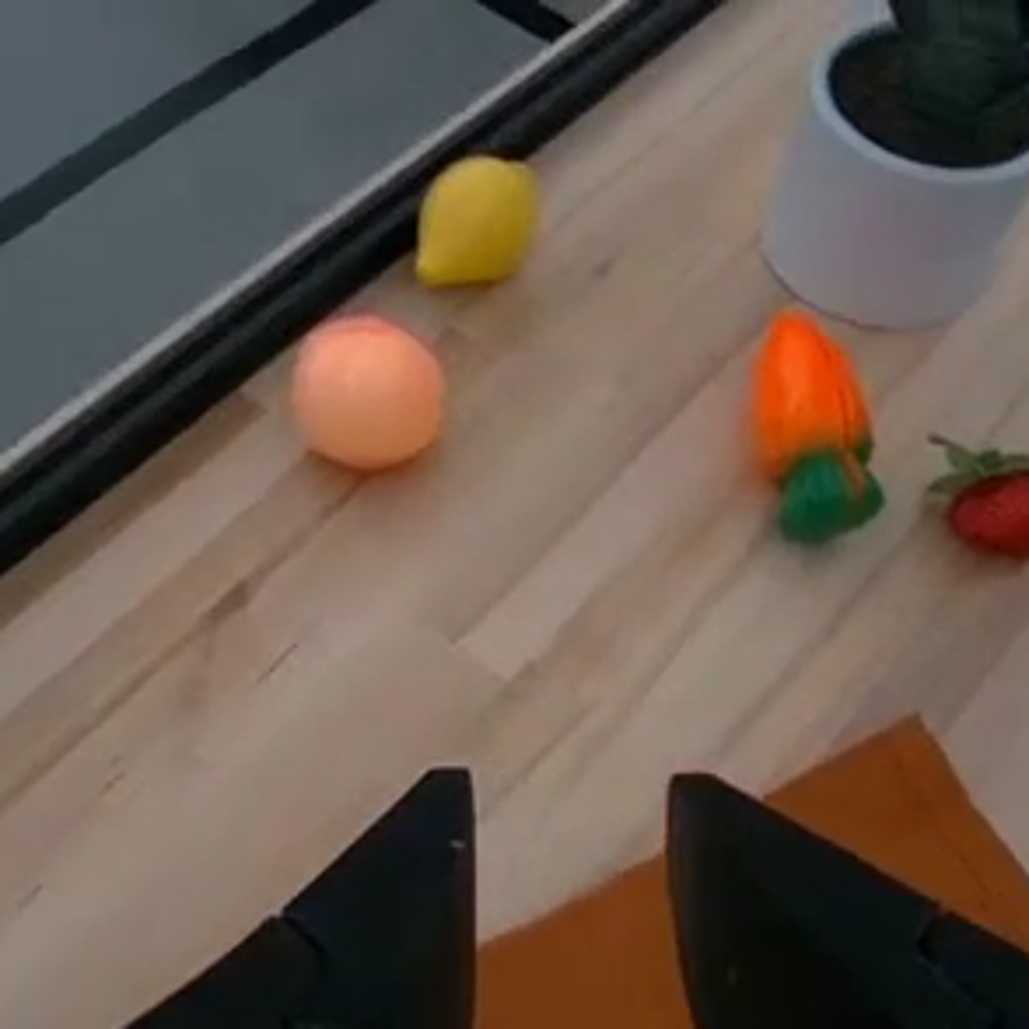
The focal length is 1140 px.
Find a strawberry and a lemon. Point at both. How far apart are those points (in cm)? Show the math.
Strawberry: pixel (995, 502), depth ≈ 38.9 cm
Lemon: pixel (474, 222), depth ≈ 43.2 cm
Difference in the image plane ≈ 21.2 cm
Depth difference = 43.2 - 38.9 = 4.3 cm
Straight-line distance = √(difference in the image plane² + depth difference²) = √(21.2² + 4.3²) = 21.6 cm
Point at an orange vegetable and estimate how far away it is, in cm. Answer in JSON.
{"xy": [810, 397], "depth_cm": 39.4}
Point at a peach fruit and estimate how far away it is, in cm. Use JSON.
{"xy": [365, 390], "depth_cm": 38.3}
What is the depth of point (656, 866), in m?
0.34
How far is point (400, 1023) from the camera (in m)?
0.06
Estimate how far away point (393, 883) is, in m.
0.08
